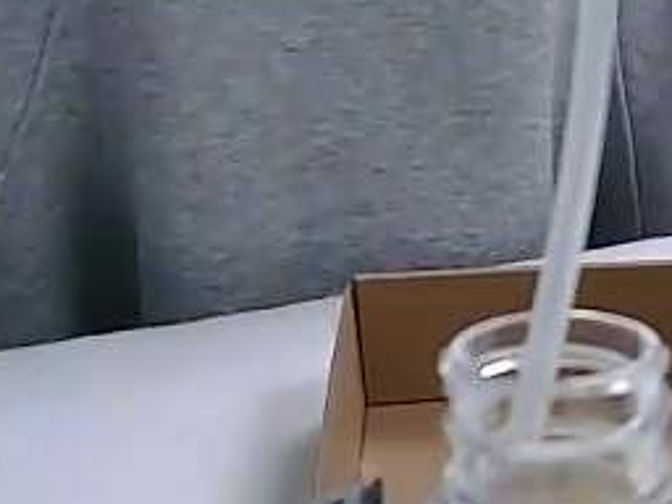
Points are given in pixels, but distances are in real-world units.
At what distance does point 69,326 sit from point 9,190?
0.223 ft

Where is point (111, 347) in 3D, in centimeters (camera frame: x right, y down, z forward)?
(-9.1, 3.9, 50.6)

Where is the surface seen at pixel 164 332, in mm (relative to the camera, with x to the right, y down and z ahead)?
(-71, 34, 516)

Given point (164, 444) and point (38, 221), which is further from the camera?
point (38, 221)

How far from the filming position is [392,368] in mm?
460

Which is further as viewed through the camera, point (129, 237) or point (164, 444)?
point (129, 237)

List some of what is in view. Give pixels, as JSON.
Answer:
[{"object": "thin tube", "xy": [578, 85]}]

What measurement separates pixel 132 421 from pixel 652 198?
259mm

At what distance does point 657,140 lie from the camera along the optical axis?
53.7 cm

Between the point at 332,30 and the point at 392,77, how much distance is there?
3.2 cm

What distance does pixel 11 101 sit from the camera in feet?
1.65

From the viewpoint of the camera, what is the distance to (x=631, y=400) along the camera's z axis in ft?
0.36

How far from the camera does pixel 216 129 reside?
0.50m

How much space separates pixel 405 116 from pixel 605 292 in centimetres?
12.4

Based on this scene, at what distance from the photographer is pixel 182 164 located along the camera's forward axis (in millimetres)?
509

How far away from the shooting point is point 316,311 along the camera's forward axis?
0.52 metres

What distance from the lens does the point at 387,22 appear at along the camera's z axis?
492mm
